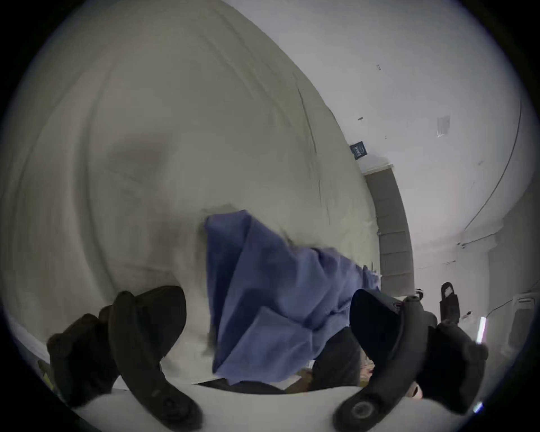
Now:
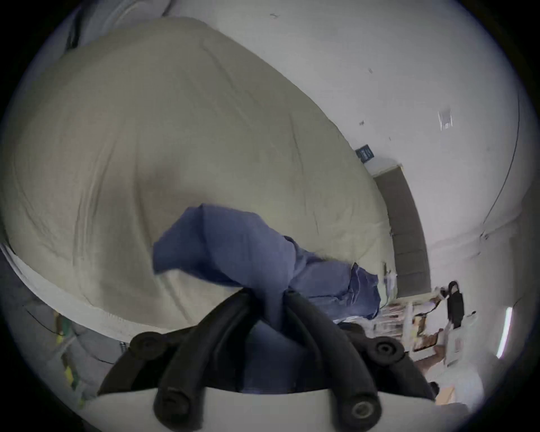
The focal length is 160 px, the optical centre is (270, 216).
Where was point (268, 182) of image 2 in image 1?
[286, 162]
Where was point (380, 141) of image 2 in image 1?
[376, 140]
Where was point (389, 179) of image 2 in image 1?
[379, 178]
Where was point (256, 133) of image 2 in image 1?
[270, 100]
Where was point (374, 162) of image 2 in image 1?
[367, 159]
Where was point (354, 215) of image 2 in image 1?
[353, 213]
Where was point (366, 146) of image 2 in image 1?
[360, 143]
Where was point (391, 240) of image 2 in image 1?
[377, 239]
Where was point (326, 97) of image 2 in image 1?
[329, 87]
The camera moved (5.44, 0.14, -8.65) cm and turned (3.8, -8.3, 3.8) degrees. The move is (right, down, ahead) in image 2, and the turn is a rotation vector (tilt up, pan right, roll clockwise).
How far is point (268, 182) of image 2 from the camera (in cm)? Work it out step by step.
In image 1: (286, 162)
Lens distortion: small
With the camera's turn undone = (286, 162) rotated by (-3.8, 8.3, -3.8) degrees = (306, 171)
Disparity in x = 306 - 268 = 38 px
Pixels from centre = 306 - 270 = 36 px
Depth = (focal length · move right - pixels from centre · move ahead) / disparity = (160 · 5.44 - 36 · (-8.65)) / 38 = (870.4 - (-311.4)) / 38 = 1181.8 / 38 = 31.1 cm
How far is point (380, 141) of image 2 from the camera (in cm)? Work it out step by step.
In image 1: (376, 140)
Lens distortion: too large to triangulate
Depth ≈ 104.1 cm
